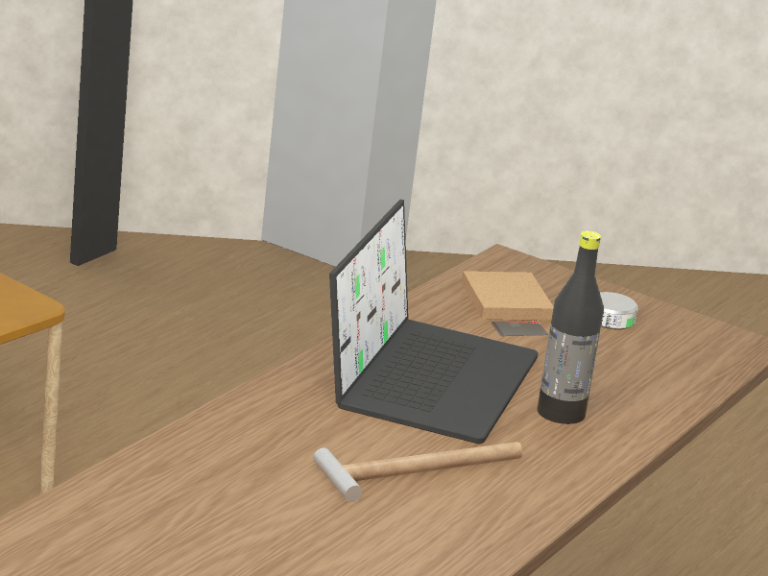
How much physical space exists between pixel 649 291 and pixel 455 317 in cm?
245.7

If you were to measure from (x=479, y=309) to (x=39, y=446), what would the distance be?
1519mm

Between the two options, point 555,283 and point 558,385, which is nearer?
point 558,385

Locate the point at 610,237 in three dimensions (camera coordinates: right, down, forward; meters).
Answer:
(0.654, -0.146, 5.992)

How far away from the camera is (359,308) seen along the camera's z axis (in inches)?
125.71

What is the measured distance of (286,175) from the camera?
227.32 inches

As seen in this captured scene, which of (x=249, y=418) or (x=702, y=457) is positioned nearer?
(x=249, y=418)

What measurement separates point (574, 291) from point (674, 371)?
0.372 meters

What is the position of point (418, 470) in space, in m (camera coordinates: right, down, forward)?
(0.049, 0.263, 2.984)

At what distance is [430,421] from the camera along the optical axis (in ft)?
10.233

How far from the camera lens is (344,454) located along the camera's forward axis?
9.911 ft

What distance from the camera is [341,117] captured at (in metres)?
5.615

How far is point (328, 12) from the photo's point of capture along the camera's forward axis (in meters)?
5.536

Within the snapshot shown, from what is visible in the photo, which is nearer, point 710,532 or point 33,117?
point 710,532

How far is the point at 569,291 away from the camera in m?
3.121

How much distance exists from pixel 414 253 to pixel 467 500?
9.900 feet

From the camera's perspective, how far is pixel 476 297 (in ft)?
11.614
